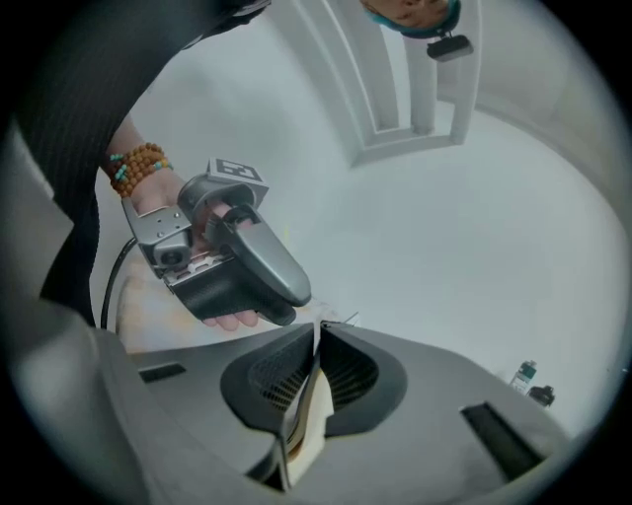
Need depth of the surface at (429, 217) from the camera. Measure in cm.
Around 52.9 cm.
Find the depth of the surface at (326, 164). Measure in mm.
Depth: 648 mm.
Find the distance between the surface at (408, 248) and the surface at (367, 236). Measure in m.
Estimated: 0.177 m.
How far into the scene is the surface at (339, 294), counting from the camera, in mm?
It's 611 mm away.
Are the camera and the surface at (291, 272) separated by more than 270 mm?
no
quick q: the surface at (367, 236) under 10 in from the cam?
no
